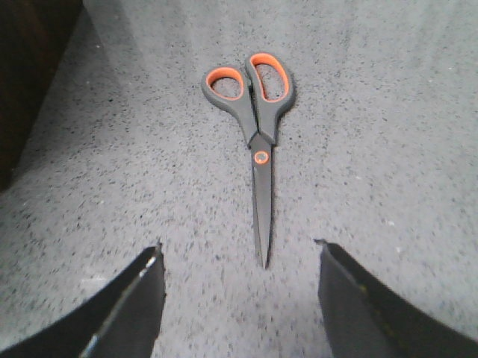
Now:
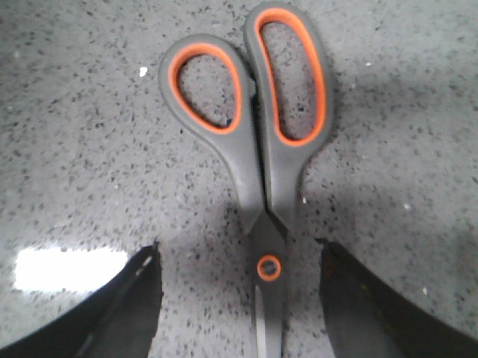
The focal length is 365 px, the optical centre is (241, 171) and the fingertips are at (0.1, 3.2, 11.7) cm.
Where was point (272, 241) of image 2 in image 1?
[262, 146]
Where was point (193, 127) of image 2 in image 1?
[218, 99]
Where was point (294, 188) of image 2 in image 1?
[273, 120]
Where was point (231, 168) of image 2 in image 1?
[238, 116]
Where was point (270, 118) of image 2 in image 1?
[259, 93]
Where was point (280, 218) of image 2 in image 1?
[266, 132]
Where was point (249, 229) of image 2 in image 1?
[249, 141]
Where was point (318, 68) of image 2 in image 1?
[284, 74]
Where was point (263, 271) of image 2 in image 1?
[257, 158]
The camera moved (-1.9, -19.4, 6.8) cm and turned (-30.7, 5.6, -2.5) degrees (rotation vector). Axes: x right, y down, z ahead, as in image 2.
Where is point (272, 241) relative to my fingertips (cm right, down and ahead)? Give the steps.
Match in image 1: (262, 146)
Lens distortion: small
Without the rotation = (262, 146) rotated by (30.7, -5.6, 2.5) degrees = (232, -81)
Shift in y = -81 - 241 = -322 px
Pixels from centre = -81 - 171 = -252 px
Depth = (focal length * move down - pixels from centre * move ahead) / shift = (365 * (-19.4) - (-252) * 6.8) / (-322) = (-7081 - (-1713.6)) / (-322) = -5367.4 / (-322) = 16.7 cm
Right of the camera = (x - centre x) * depth / focal length = (272 - 241) * 16.7 / 365 = 1.4 cm
Down from the camera = (y - centre y) * depth / focal length = (241 - 171) * 16.7 / 365 = 3.2 cm
Offset = (right, down, depth) - fingertips = (1.4, 3.2, 16.7) - (0.1, 3.2, 11.7) = (1.3, 0.0, 5.0) cm
Between the fingers? no
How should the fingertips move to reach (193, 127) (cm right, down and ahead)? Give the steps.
Match in image 1: (218, 99)
Lens distortion: small
Without the rotation = (218, 99) rotated by (30.7, -5.6, 2.5) degrees = (177, -162)
Shift in y = -162 - 127 = -289 px
Pixels from centre = -162 - 171 = -333 px
Depth = (focal length * move down - pixels from centre * move ahead) / shift = (365 * (-19.4) - (-333) * 6.8) / (-289) = (-7081 - (-2264.4)) / (-289) = -4816.6 / (-289) = 16.7 cm
Right of the camera = (x - centre x) * depth / focal length = (193 - 241) * 16.7 / 365 = -2.2 cm
Down from the camera = (y - centre y) * depth / focal length = (127 - 171) * 16.7 / 365 = -2.0 cm
Offset = (right, down, depth) - fingertips = (-2.2, -2.0, 16.7) - (0.1, 3.2, 11.7) = (-2.3, -5.2, 5.0) cm
Between the fingers? no
